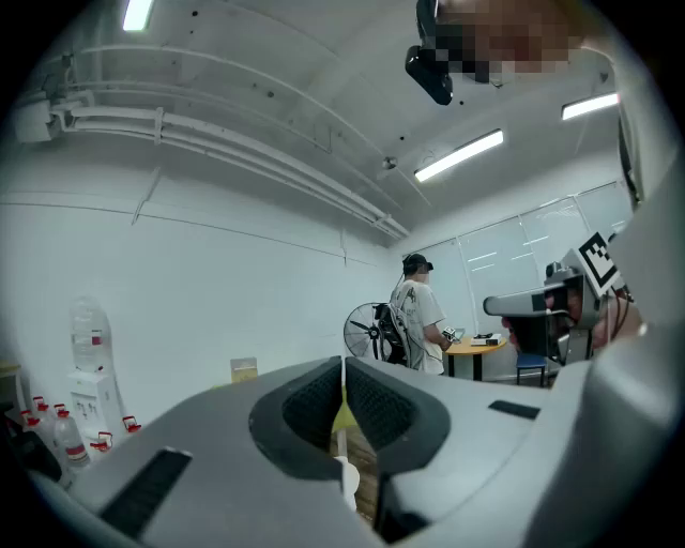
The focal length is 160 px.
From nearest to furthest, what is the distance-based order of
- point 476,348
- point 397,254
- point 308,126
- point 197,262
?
1. point 197,262
2. point 476,348
3. point 308,126
4. point 397,254

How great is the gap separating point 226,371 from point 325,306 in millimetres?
1284

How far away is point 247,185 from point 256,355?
1908 mm

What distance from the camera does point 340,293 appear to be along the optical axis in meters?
2.23

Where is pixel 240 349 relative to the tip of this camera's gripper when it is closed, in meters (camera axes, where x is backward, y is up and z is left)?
(-1.125, -0.606, 0.906)

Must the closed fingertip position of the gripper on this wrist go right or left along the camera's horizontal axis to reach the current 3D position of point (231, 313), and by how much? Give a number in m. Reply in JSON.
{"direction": "left", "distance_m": 0.988}

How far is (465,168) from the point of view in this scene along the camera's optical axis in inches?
91.51

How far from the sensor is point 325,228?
2373 millimetres

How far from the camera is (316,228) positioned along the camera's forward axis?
7.372 ft

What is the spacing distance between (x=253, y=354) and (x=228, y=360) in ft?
0.74

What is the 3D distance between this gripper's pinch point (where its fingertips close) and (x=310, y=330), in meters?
1.79

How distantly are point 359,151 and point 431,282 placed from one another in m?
2.63

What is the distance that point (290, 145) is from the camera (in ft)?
6.73

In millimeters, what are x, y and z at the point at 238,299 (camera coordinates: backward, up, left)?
(-1341, -216, 950)

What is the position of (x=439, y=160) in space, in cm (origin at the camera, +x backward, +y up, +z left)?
(-155.4, 143.1, -121.3)

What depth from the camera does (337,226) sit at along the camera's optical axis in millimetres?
2581

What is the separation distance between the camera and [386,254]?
135.52 inches

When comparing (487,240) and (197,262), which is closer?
(197,262)

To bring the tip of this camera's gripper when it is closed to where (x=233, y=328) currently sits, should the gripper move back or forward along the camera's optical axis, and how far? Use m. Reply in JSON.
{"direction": "forward", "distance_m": 1.139}

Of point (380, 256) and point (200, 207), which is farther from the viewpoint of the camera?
point (380, 256)

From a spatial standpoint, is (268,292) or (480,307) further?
(480,307)

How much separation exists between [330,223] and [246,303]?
1.70 m

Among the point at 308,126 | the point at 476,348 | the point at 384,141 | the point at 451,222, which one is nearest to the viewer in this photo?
the point at 476,348

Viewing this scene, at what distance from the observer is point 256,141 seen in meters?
1.12

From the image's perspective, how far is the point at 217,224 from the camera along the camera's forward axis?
1343 mm

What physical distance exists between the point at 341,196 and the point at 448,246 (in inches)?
81.16

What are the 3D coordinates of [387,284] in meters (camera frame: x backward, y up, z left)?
(-3.166, -0.168, -0.946)
